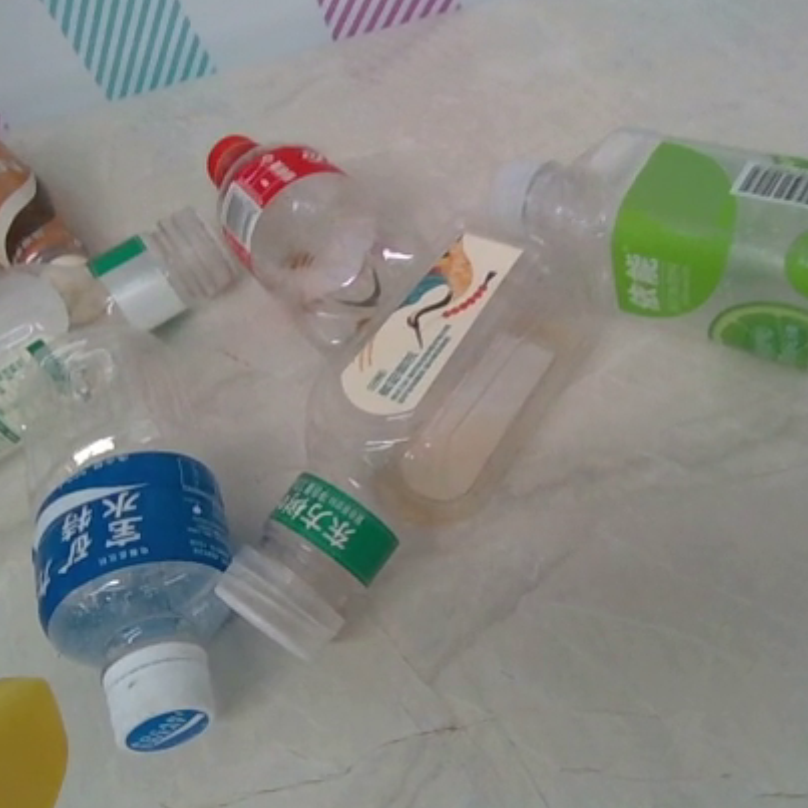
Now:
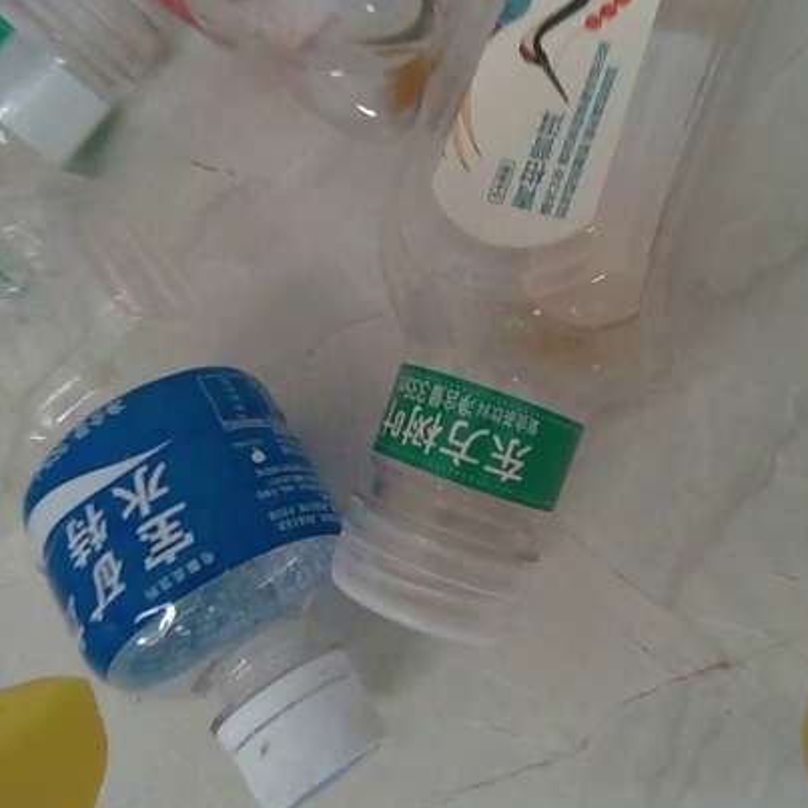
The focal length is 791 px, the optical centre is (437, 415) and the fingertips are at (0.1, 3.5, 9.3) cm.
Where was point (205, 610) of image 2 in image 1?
[129, 585]
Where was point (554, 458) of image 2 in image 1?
[371, 547]
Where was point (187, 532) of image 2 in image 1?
[137, 533]
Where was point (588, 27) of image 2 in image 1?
[443, 316]
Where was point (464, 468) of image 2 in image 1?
[311, 531]
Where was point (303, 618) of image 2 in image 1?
[188, 620]
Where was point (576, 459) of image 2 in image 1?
[391, 562]
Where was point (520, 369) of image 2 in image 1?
[367, 489]
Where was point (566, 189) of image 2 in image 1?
[407, 390]
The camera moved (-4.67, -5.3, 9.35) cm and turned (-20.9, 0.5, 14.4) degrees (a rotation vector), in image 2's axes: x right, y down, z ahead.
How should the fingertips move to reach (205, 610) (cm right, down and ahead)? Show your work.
Match in image 1: (129, 585)
Lens distortion: small
With the camera's turn undone = (129, 585) rotated by (20.9, -0.5, -14.4) degrees = (145, 367)
Parallax in y = 367 − 610 = -243 px
Pixels from centre = 367 − 415 = -48 px
Depth = (focal length × move down − pixels from centre × move ahead) / parallax = (791 × (-5.3) − (-48) × 9.35) / (-243) = (-4192.3 − (-448.8)) / (-243) = -3743.5 / (-243) = 15.4 cm
Right of the camera = (x − centre x) × depth / focal length = (205 − 437) × 15.4 / 791 = -4.5 cm
Down from the camera = (y − centre y) × depth / focal length = (610 − 415) × 15.4 / 791 = 3.8 cm
Offset = (right, down, depth) − fingertips = (-4.5, 3.8, 15.4) − (0.1, 3.5, 9.3) = (-4.6, 0.3, 6.1) cm
Between the fingers? no
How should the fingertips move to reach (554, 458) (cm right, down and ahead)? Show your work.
Match in image 1: (371, 547)
Lens distortion: small
With the camera's turn undone = (371, 547) rotated by (20.9, -0.5, -14.4) degrees = (362, 272)
Parallax in x = 362 − 554 = -192 px
Pixels from centre = 362 − 437 = -75 px
Depth = (focal length × move right − pixels from centre × move ahead) / parallax = (791 × (-4.67) − (-75) × 9.35) / (-192) = (-3693.97 − (-701.25)) / (-192) = -2992.72 / (-192) = 15.6 cm
Right of the camera = (x − centre x) × depth / focal length = (554 − 437) × 15.6 / 791 = 2.3 cm
Down from the camera = (y − centre y) × depth / focal length = (458 − 415) × 15.6 / 791 = 0.8 cm
Offset = (right, down, depth) − fingertips = (2.3, 0.8, 15.6) − (0.1, 3.5, 9.3) = (2.2, -2.7, 6.3) cm
Between the fingers? no
